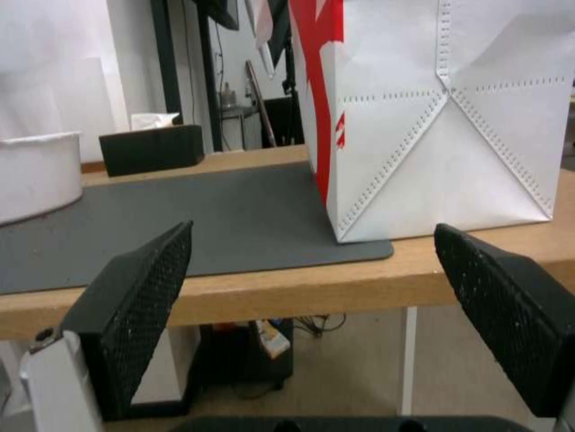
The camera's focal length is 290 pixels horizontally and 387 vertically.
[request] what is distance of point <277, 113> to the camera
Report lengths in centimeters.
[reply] 272.1 cm
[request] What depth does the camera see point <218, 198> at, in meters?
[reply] 0.435 m
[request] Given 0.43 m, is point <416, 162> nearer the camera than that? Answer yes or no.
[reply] yes
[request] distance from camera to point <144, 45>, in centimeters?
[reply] 104.2 cm
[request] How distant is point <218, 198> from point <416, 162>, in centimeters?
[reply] 28.4 cm
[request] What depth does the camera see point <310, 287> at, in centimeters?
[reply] 21.1 cm
